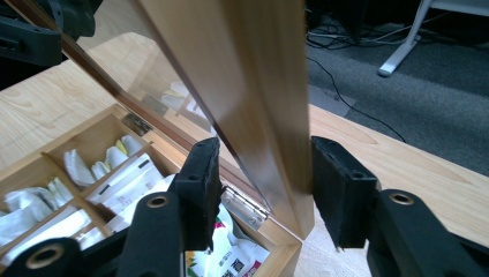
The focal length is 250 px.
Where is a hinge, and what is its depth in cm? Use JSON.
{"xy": [243, 207], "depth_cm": 17.6}
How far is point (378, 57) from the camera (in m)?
1.55
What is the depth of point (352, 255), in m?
0.22
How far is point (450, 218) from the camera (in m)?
0.23
